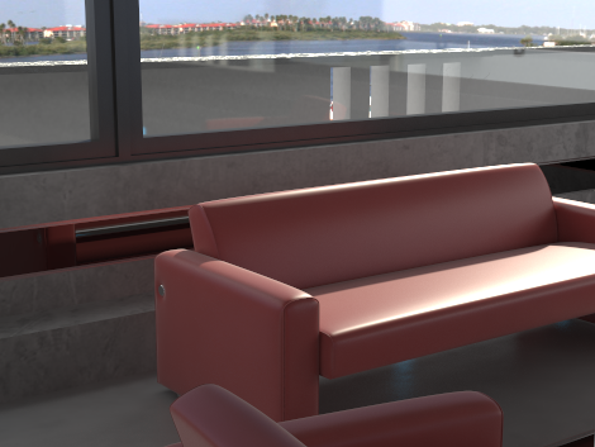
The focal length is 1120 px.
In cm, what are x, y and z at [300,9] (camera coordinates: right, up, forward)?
(2, 118, 626)

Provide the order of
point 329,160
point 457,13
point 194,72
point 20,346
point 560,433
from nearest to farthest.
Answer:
point 560,433 → point 20,346 → point 194,72 → point 329,160 → point 457,13

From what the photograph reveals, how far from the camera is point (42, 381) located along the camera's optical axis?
5.19 meters

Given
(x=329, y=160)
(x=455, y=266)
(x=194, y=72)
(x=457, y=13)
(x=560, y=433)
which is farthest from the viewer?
(x=457, y=13)

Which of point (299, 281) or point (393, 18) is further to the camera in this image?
point (393, 18)

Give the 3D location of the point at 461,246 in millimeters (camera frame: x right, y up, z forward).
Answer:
(857, -119, 5831)

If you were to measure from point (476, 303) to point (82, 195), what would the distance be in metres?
2.00

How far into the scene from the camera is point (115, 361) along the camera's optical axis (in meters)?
5.40

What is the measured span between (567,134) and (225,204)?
10.7 ft

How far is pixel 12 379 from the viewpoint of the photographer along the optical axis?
16.7 feet

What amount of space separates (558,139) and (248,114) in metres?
2.40

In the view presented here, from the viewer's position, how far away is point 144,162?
5.73 metres

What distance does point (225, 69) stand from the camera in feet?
19.8

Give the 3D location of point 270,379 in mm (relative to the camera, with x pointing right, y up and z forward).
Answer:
(-106, -613, 4405)

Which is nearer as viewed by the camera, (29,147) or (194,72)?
(29,147)

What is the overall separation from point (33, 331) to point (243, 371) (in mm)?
1152

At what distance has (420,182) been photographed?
19.0ft

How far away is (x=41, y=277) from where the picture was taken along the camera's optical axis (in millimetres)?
5451

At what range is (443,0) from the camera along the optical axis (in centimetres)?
687

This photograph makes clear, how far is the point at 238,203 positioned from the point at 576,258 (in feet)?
5.76

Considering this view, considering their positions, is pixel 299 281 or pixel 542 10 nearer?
pixel 299 281

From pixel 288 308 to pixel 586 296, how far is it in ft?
5.54

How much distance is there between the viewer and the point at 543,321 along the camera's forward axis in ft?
16.7
